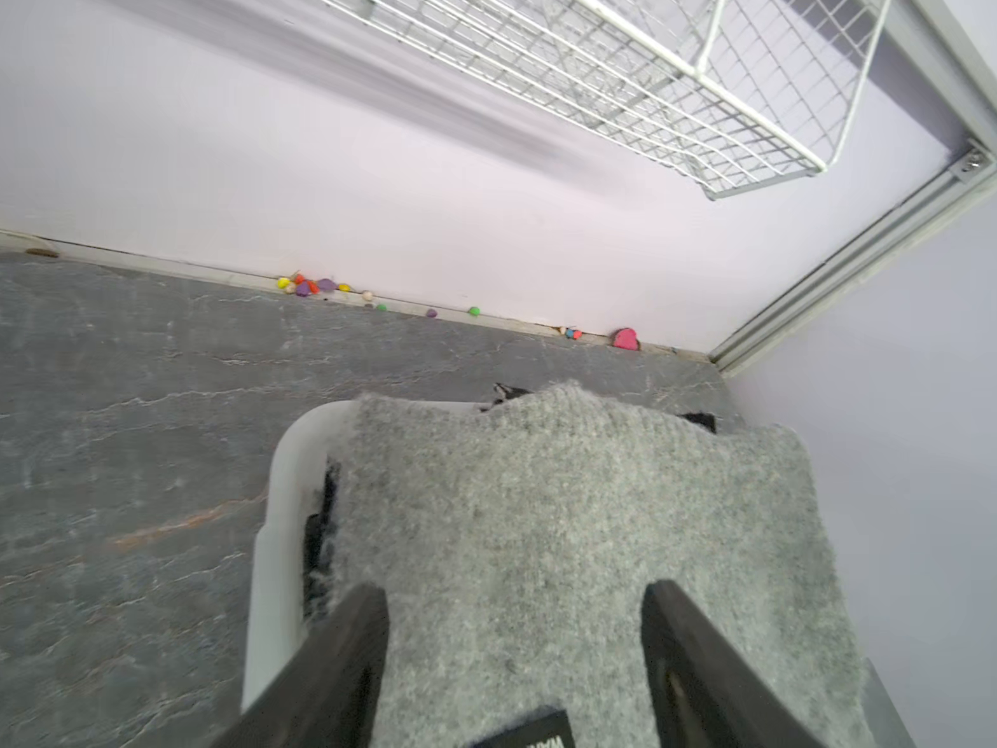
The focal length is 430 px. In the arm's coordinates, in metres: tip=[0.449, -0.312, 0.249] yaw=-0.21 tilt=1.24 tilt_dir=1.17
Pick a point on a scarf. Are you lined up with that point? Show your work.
Scarf: at (553, 500)
Spot straight below the gripper: (386, 667)
Offset right in the picture ≈ 0.067 m
Offset up in the picture ≈ 0.065 m
Picture right, in the arm's axes = (cos(yaw), sin(yaw)) = (cos(-0.21), sin(-0.21)) = (0.978, -0.208)
Picture up, in the arm's axes = (-sin(yaw), cos(yaw)) = (0.208, 0.978)
Move = offset right × picture right + offset up × picture up = 0.067 × (0.978, -0.208) + 0.065 × (0.208, 0.978) = (0.079, 0.050) m
Target = tip + move = (0.449, -0.312) + (0.079, 0.050) = (0.528, -0.262) m
Distance to move = √(0.079² + 0.050²) = 0.093 m
Lined up (within 0.02 m)? 0.093 ≥ 0.02, so no
